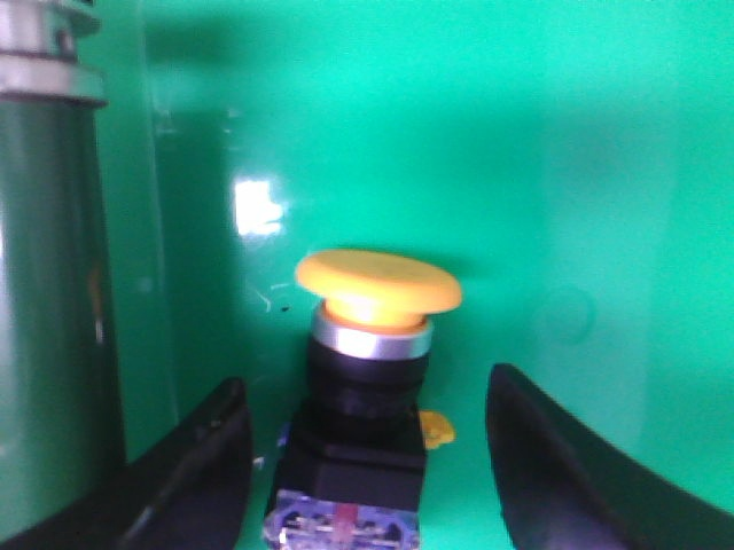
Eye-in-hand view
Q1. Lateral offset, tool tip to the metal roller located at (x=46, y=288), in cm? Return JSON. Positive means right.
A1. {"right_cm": -5.0}

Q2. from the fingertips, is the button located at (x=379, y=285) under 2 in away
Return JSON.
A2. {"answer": true}

